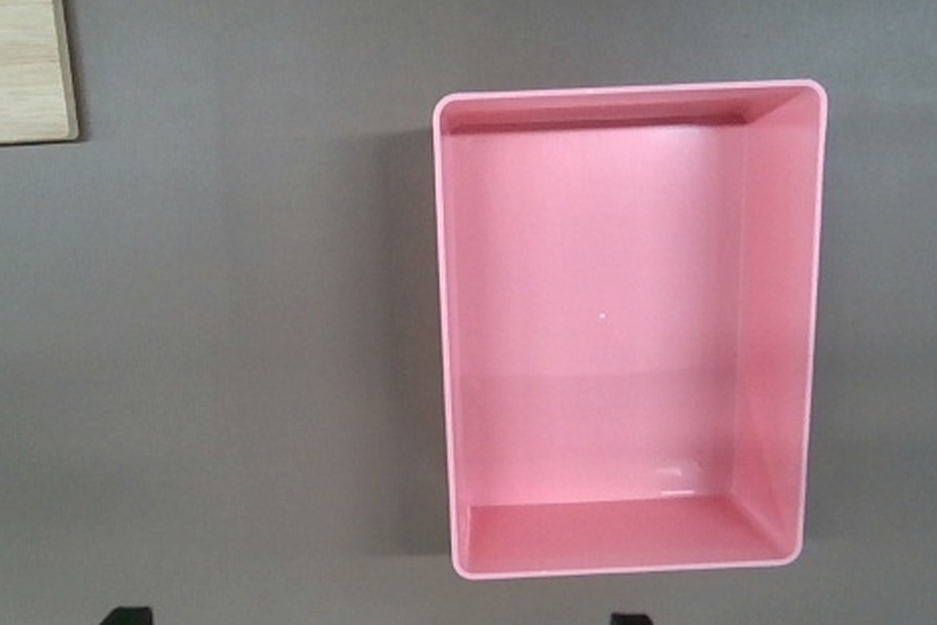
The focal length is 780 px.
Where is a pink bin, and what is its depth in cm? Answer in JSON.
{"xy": [628, 228], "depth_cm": 58.1}
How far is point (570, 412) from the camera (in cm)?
60.9
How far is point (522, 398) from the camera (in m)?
0.607
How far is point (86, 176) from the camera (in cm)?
57.4
